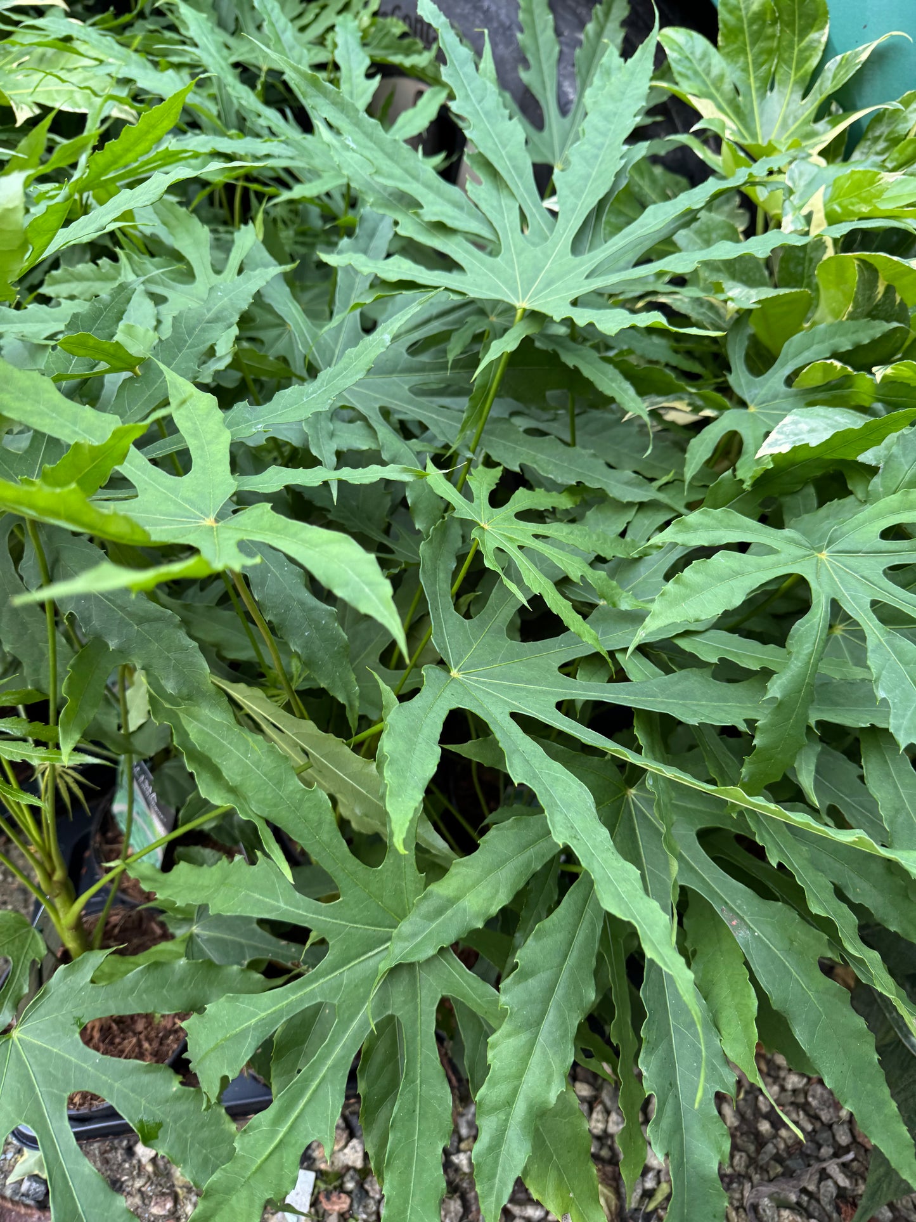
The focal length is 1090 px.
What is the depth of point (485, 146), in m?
0.724
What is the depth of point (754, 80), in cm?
82.8
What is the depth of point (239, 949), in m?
0.683
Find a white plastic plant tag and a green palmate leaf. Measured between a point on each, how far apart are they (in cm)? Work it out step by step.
White plastic plant tag: pixel (142, 810), depth ≈ 76.9 cm
Green palmate leaf: pixel (515, 193), depth ≈ 73.4 cm
Gap in the image plane ≈ 49.7 cm
Depth gap = 76.9 − 73.4 = 3.5 cm
Straight-line distance = √(gap in the image plane² + depth gap²) = √(49.7² + 3.5²) = 49.8 cm
